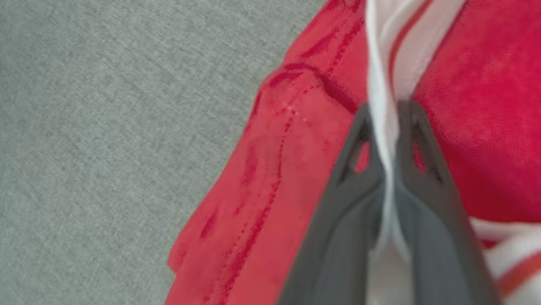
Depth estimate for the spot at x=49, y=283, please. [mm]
Approximately 211 mm
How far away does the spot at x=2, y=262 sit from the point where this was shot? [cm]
Approximately 22.7 cm
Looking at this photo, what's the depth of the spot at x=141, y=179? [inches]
Approximately 7.3 in
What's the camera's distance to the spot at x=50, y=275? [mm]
Approximately 211 mm
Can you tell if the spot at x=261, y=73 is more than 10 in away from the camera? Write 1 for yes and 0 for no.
0
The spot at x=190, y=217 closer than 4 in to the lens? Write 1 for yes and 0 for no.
0
